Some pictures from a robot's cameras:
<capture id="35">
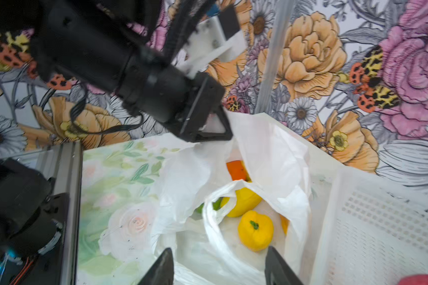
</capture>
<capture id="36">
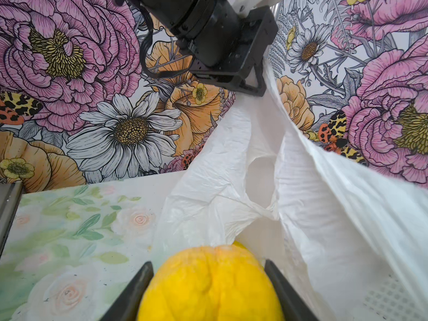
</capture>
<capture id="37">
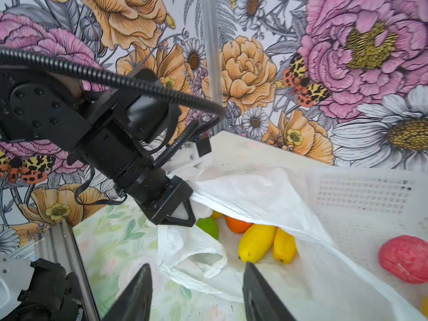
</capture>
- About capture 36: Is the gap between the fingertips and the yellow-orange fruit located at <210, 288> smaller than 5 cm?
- Yes
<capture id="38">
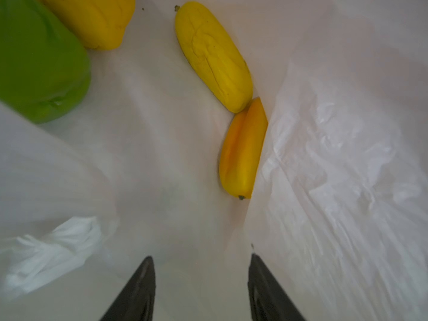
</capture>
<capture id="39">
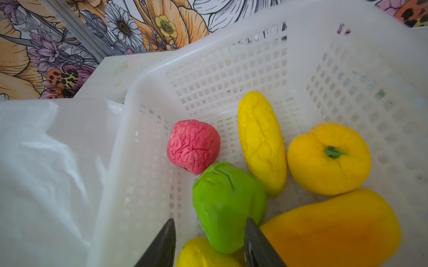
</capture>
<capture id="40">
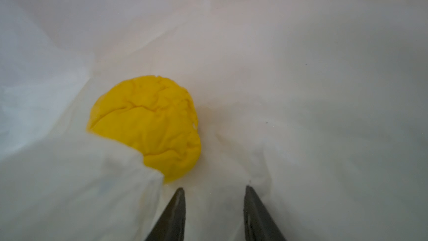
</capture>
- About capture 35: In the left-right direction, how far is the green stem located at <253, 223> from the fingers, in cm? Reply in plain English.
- The horizontal offset in the image from the tool tip to the green stem located at <253, 223> is 6.3 cm to the right.
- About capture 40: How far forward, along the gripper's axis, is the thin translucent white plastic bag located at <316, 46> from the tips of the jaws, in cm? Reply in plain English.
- Along the tool axis, the thin translucent white plastic bag located at <316, 46> sits beyond the tool tip by 7.6 cm.
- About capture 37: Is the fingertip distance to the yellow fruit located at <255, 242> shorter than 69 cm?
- Yes
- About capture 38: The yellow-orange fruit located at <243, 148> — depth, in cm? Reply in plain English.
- The camera's distance to the yellow-orange fruit located at <243, 148> comes out to 20.7 cm.
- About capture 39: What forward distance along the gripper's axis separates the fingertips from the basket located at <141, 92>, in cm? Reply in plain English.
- Ignoring sideways offset, the basket located at <141, 92> is ahead of the fingertips along the approach axis by 15.1 cm.
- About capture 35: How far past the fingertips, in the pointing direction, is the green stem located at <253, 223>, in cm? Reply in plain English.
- In the gripper's forward direction, the gap from the tips to the green stem located at <253, 223> measures 16.0 cm.
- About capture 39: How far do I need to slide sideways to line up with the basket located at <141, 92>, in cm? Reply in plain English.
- The side-to-side move that centers the gripper on the basket located at <141, 92> is 9.1 cm to the left.
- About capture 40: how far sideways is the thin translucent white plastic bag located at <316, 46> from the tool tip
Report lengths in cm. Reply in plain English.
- Taken left-right from the claw, the thin translucent white plastic bag located at <316, 46> is located 8.4 cm to the right.
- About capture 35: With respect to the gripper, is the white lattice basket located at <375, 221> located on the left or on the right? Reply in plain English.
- The white lattice basket located at <375, 221> is positioned to the gripper's right.
